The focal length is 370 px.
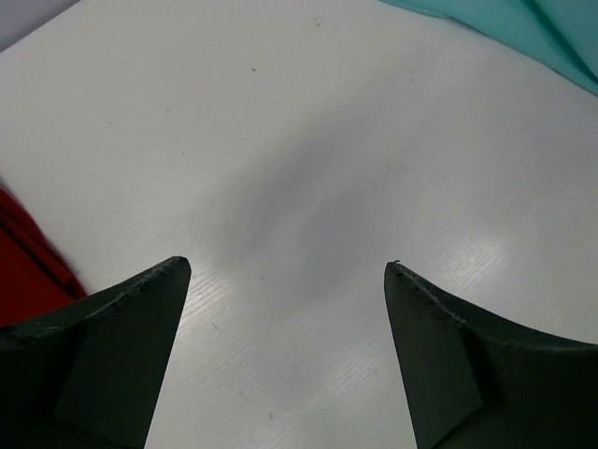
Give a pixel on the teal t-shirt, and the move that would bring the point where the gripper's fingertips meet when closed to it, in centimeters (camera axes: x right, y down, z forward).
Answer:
(523,23), offset (24.7, -23.5, 24.0)

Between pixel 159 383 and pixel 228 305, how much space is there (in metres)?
0.233

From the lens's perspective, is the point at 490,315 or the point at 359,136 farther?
the point at 359,136

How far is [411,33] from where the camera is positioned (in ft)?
1.262

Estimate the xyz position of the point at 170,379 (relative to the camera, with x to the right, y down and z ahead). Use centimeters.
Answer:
(-12.2, 14.4, 34.7)

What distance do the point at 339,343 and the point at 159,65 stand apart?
0.324 m

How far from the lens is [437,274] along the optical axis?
384mm

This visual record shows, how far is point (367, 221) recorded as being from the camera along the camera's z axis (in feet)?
1.229

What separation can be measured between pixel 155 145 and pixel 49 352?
1.018 feet

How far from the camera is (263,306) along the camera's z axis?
14.14 inches

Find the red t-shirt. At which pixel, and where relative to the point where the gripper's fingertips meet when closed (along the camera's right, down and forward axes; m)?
[23,276], offset (-0.224, 0.024, 0.154)

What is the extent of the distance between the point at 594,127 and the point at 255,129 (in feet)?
1.255

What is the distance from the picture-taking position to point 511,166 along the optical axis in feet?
1.303

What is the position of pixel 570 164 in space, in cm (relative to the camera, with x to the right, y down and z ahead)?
(30.5, -7.2, 40.7)

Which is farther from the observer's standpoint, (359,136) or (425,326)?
(359,136)

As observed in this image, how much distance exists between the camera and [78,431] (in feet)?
0.263

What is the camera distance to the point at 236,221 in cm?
35.7

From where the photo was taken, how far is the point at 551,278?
0.402 metres
